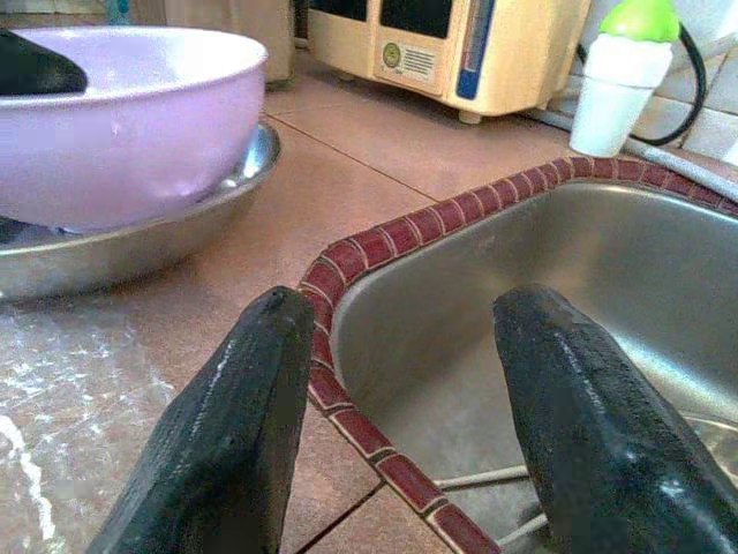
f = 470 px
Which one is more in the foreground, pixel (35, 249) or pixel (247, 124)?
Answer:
pixel (35, 249)
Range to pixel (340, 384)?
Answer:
15.4 centimetres
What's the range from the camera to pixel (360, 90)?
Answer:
45.2 centimetres
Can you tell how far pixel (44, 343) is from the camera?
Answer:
14.9 centimetres
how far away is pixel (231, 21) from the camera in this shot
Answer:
36.1 centimetres
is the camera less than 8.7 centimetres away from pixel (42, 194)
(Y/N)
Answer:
N
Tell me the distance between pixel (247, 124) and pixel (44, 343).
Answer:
10.5 centimetres
